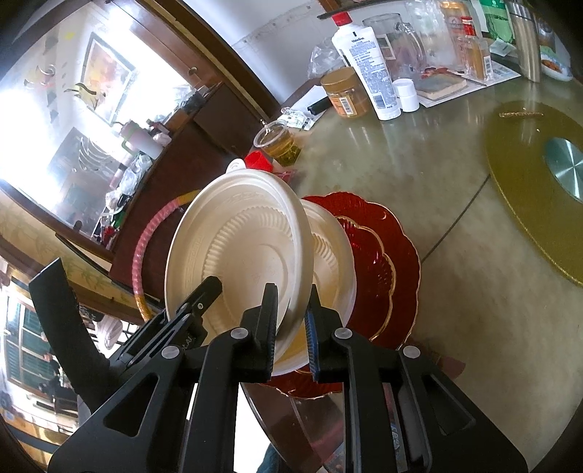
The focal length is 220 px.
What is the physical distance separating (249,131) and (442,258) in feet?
4.673

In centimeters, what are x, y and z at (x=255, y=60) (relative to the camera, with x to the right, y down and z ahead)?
(-26.4, -139.4, 135.0)

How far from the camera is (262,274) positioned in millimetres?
176

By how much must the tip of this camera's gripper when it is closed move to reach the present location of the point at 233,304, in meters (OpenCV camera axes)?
(-0.048, 0.020, 0.052)

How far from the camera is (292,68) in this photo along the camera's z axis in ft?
4.431

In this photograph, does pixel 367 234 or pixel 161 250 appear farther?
pixel 161 250

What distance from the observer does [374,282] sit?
0.618ft

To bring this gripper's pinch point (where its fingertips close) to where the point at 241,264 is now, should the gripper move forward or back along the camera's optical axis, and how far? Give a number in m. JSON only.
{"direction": "forward", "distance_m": 0.060}

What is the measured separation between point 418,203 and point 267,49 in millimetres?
1717

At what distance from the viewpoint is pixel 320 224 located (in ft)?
0.534

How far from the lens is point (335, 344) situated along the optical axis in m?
0.074

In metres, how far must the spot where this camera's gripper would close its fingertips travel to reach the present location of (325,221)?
0.063

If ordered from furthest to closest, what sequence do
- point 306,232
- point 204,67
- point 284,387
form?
point 204,67 > point 284,387 > point 306,232

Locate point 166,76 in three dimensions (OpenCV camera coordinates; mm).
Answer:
(-838, -1102, 1068)

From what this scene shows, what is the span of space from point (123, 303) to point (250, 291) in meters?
1.131

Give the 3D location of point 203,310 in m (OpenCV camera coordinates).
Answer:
(-0.068, 0.058, 0.162)

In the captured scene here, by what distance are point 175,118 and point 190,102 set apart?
12.8 cm

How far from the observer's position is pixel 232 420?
0.045 metres

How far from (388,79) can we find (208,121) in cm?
112.1

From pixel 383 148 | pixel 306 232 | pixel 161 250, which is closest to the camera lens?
pixel 306 232

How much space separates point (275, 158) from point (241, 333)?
397 mm

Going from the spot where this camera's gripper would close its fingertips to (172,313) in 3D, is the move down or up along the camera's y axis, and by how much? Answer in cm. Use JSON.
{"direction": "down", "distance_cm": 2.9}

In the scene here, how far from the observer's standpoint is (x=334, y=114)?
422 mm

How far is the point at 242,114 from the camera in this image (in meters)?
1.295

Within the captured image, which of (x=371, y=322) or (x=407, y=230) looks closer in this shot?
(x=371, y=322)

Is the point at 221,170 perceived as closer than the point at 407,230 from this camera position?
No

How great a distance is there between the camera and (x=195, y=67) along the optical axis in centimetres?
103.9
